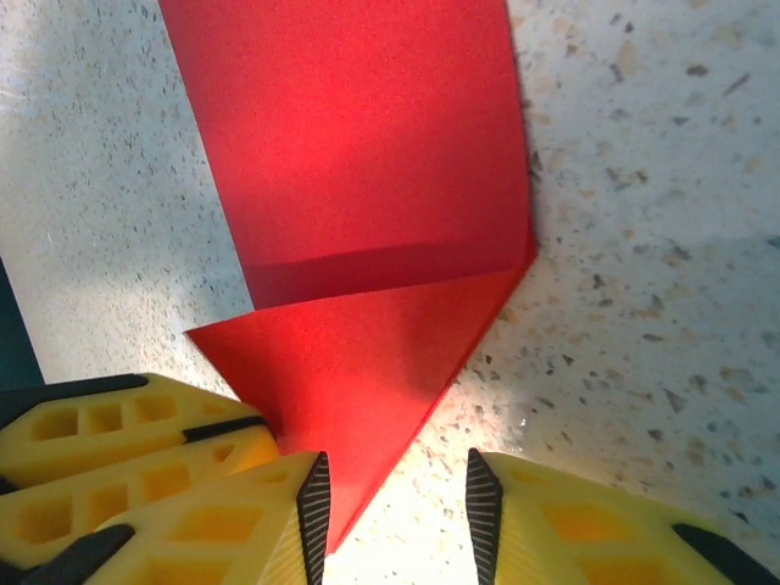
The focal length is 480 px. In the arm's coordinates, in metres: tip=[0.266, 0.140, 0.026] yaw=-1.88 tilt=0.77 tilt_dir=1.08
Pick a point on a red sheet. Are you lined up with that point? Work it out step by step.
Red sheet: pixel (361, 124)
Spot straight below the gripper: (463, 428)
Gap right in the image ≈ -0.029 m
Gap up in the image ≈ 0.065 m
Image right, in the arm's axes = (cos(yaw), sin(yaw)) = (cos(-1.88), sin(-1.88)) = (-0.304, -0.953)
Image up, in the arm's axes = (-sin(yaw), cos(yaw)) = (0.953, -0.304)
Move = gap right × image right + gap up × image up = -0.029 × (-0.304, -0.953) + 0.065 × (0.953, -0.304) = (0.071, 0.008) m
New position = tip + move = (0.266, 0.140) + (0.071, 0.008) = (0.337, 0.148) m
Length of the move = √(0.071² + 0.008²) = 0.071 m
Lined up (within 0.02 m)? 0.071 ≥ 0.02, so no
